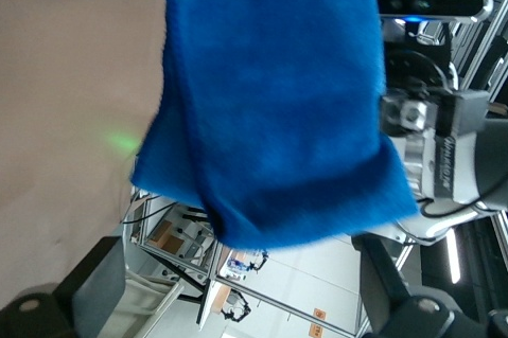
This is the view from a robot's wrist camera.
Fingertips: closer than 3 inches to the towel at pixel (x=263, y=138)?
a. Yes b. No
a. Yes
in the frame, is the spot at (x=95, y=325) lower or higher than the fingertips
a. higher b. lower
b. lower
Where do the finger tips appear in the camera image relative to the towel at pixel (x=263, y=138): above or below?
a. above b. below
b. below
